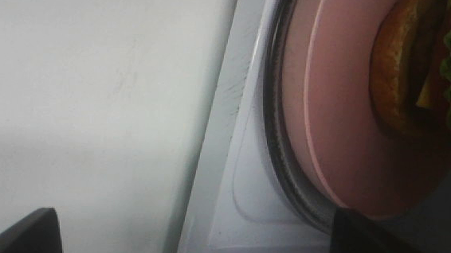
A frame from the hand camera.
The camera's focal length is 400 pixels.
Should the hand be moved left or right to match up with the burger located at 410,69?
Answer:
Right
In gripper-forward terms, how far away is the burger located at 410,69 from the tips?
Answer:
15.8 centimeters
